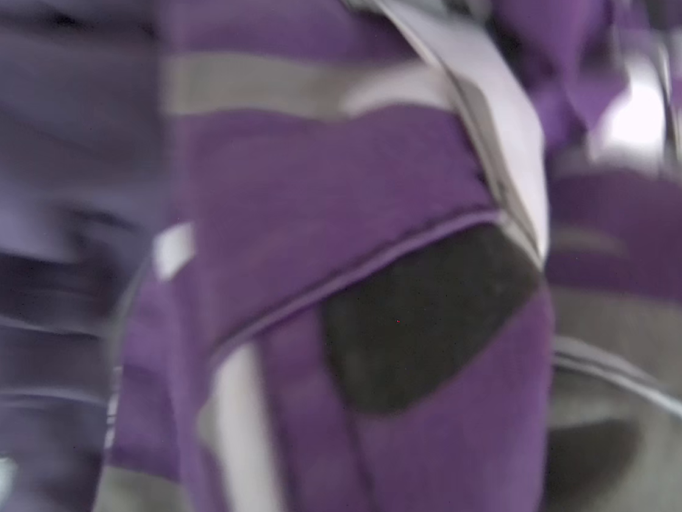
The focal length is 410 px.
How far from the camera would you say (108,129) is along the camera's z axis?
0.198m

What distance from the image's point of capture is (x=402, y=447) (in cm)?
5.6

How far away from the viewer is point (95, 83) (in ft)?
0.656

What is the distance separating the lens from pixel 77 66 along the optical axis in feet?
0.658

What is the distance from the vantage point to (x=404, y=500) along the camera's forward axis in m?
0.053

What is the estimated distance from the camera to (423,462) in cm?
5.5

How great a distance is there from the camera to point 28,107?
0.620 feet

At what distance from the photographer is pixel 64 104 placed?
19.2 cm
